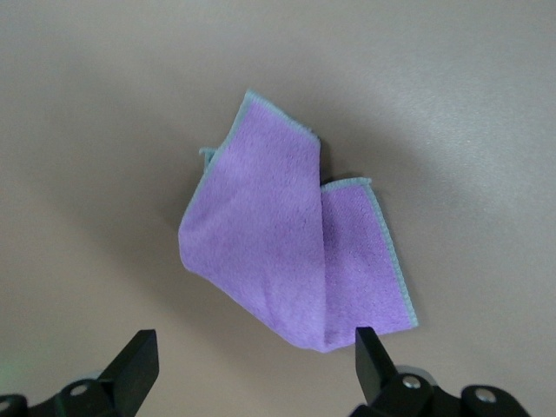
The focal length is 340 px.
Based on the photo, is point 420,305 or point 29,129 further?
point 29,129

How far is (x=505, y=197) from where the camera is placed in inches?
8.37

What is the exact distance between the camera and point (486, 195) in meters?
0.216

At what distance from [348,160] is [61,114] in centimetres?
26.0

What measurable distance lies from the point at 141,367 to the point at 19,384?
40.4cm

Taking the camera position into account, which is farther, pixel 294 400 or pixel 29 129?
pixel 29 129

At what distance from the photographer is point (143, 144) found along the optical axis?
0.929 feet

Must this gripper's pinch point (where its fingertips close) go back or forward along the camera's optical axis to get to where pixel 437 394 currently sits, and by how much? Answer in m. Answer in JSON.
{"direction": "back", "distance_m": 0.062}

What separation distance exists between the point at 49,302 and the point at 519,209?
1.435 feet

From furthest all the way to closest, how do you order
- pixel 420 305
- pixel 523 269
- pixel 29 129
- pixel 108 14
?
1. pixel 29 129
2. pixel 108 14
3. pixel 420 305
4. pixel 523 269

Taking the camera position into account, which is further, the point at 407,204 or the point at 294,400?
the point at 294,400

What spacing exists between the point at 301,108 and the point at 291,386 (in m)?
0.231

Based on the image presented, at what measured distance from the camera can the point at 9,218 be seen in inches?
13.76

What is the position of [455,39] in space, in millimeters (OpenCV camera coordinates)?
(107, -104, 203)

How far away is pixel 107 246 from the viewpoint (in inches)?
12.52

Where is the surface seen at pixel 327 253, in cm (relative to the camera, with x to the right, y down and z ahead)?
(3.5, 3.3, 25.3)

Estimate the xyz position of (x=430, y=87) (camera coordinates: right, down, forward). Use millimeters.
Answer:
(96, -78, 212)

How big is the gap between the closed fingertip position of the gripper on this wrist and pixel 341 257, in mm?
107

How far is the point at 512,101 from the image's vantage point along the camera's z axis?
20.1 centimetres

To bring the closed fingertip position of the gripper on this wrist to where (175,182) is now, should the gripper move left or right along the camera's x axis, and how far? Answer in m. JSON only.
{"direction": "left", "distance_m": 0.077}

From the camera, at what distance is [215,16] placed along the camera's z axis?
0.243 m

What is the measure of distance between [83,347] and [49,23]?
0.316 meters

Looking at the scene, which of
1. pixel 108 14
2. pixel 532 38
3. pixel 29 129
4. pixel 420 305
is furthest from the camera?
pixel 29 129

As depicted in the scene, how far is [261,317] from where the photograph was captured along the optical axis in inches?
9.51

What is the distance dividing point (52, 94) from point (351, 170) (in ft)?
0.899

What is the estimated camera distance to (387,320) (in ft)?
0.794

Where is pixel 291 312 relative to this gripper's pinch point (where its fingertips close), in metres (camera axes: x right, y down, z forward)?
(0.019, 0.014, 0.077)
